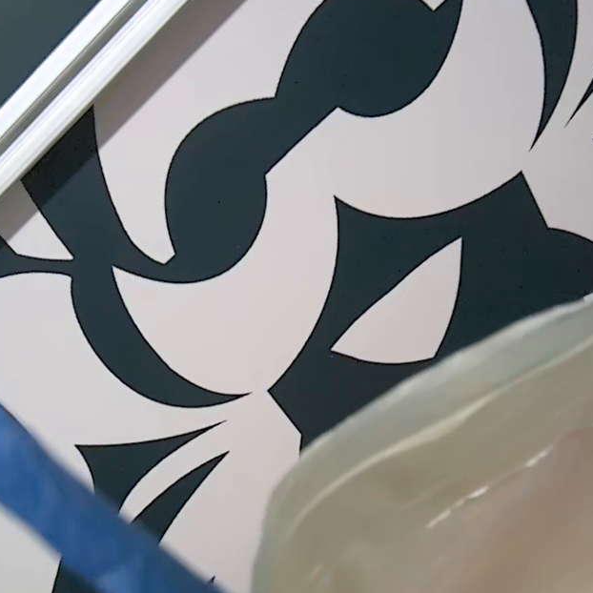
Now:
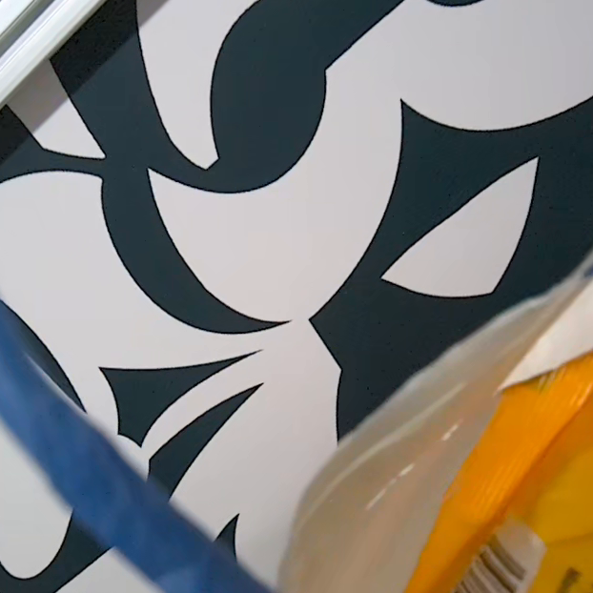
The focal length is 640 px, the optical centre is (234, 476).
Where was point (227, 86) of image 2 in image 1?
[179, 192]
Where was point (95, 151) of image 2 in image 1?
[64, 253]
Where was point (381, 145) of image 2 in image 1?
[320, 235]
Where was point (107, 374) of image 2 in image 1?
[82, 450]
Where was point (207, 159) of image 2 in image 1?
[165, 255]
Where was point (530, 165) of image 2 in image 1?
[455, 244]
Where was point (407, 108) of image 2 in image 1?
[340, 202]
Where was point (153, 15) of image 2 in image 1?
[110, 139]
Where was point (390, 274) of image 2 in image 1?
[338, 346]
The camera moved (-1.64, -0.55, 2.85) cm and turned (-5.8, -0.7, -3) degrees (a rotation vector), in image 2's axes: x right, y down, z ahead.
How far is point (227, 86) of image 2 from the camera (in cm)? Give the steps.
In image 1: (179, 192)
Lens distortion: small, but non-square pixels can throw off triangulation
Estimated depth ≈ 35.5 cm
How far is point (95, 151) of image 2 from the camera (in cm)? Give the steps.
In image 1: (64, 253)
Lens distortion: small, but non-square pixels can throw off triangulation
Estimated depth ≈ 36.0 cm
